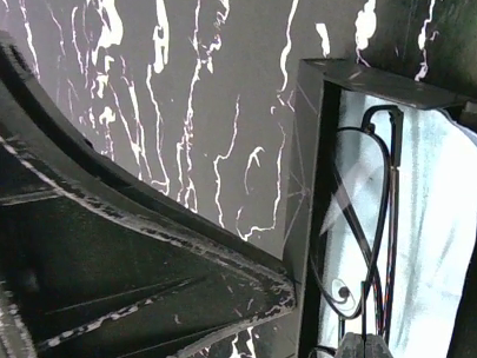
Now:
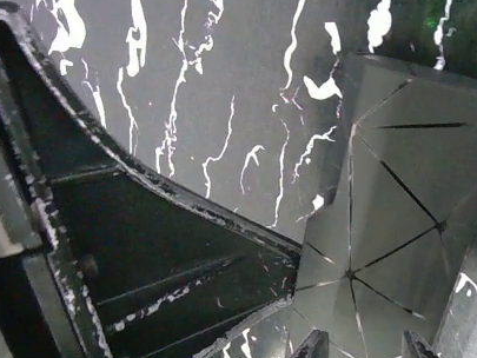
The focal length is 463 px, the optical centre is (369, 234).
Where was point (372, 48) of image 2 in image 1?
[358, 51]
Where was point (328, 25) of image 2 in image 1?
[318, 26]
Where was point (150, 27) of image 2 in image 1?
[171, 26]
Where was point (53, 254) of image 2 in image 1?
out of view
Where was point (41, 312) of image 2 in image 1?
out of view
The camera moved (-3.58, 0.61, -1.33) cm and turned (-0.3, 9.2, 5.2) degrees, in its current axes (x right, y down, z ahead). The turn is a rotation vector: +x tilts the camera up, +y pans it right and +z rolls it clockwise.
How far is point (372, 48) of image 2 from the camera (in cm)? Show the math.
Match in image 1: (358, 51)
Lens distortion: small
Corrected for the turn = (358, 51) rotated by (0.3, -9.2, -5.2) degrees = (265, 50)
Disparity in x = 265 - 372 = -107 px
Pixels from centre = 265 - 369 = -104 px
Depth = (focal length · move right - pixels from centre · move ahead) / disparity = (463 · (-3.58) - (-104) · (-1.33)) / (-107) = (-1657.54 - 138.32) / (-107) = -1795.86 / (-107) = 16.8 cm
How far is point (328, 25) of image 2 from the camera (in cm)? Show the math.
Match in image 1: (318, 26)
Lens distortion: small
Corrected for the turn = (318, 26) rotated by (0.3, -9.2, -5.2) degrees = (221, 25)
Disparity in x = 221 - 328 = -107 px
Pixels from centre = 221 - 369 = -148 px
Depth = (focal length · move right - pixels from centre · move ahead) / disparity = (463 · (-3.58) - (-148) · (-1.33)) / (-107) = (-1657.54 - 196.84) / (-107) = -1854.38 / (-107) = 17.3 cm
